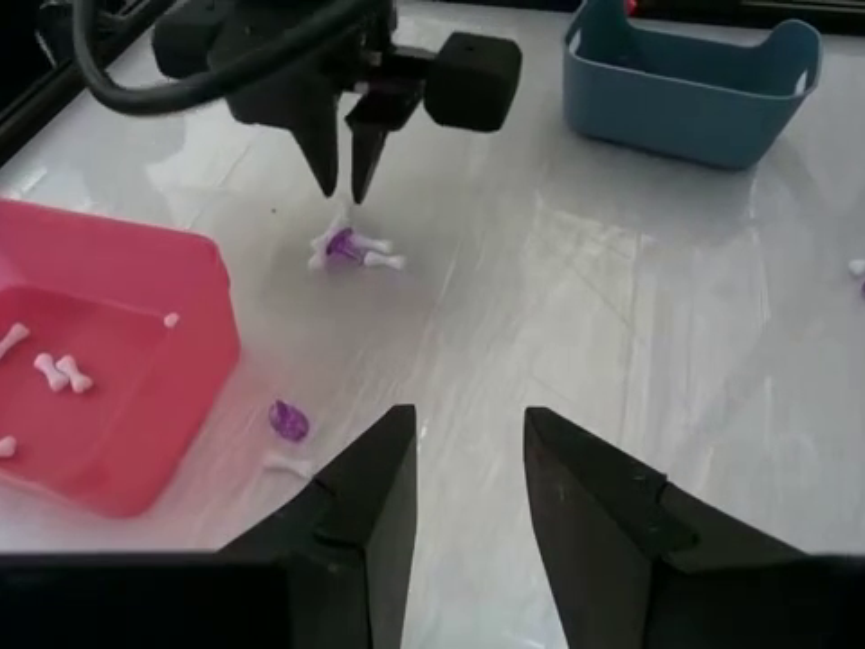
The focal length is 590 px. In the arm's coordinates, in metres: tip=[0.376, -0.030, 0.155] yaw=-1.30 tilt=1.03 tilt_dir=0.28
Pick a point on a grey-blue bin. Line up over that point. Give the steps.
Grey-blue bin: at (676, 96)
Where the gripper would land: (452, 626)
Gap right in the image ≈ 0.145 m
Gap up in the image ≈ 0.278 m
Image right, in the arm's axes = (cos(yaw), sin(yaw)) = (cos(-1.30), sin(-1.30)) = (0.267, -0.964)
Image up, in the arm's axes = (-sin(yaw), cos(yaw)) = (0.964, 0.267)
Move = gap right · image right + gap up · image up = 0.145 · (0.267, -0.964) + 0.278 · (0.964, 0.267) = (0.307, -0.066) m
New position = tip + move = (0.376, -0.030) + (0.307, -0.066) = (0.683, -0.096) m
Distance to move = √(0.307² + (-0.066)²) = 0.314 m
Lined up to begin with (within 0.02 m)? 0.314 ≥ 0.02, so no
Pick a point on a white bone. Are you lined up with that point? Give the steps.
White bone: at (20, 332)
Where the gripper would land: (452, 626)
Gap right in the image ≈ -0.233 m
Gap up in the image ≈ 0.146 m
Image right, in the arm's axes = (cos(yaw), sin(yaw)) = (cos(-1.30), sin(-1.30)) = (0.267, -0.964)
Image up, in the arm's axes = (-sin(yaw), cos(yaw)) = (0.964, 0.267)
Move = gap right · image right + gap up · image up = -0.233 · (0.267, -0.964) + 0.146 · (0.964, 0.267) = (0.079, 0.264) m
New position = tip + move = (0.376, -0.030) + (0.079, 0.264) = (0.455, 0.234) m
Distance to move = √(0.079² + 0.264²) = 0.276 m
Lined up (within 0.02 m)? 0.276 ≥ 0.02, so no
